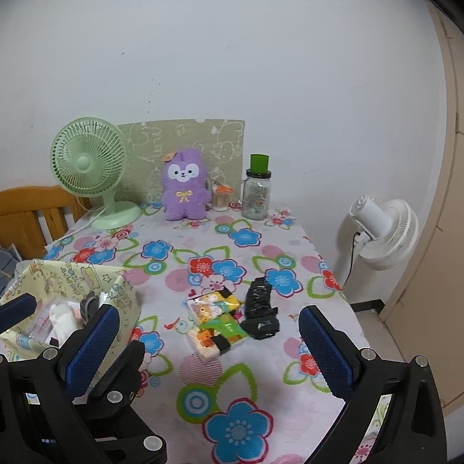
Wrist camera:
> With the gripper opened to 64 millimetres, will the purple plush toy at <185, 197> fit between the fingers? (yes/no)
No
> Find the distance between the box at <44, 279> and the camera. I need it in millimetres. Leave out the unit.
313
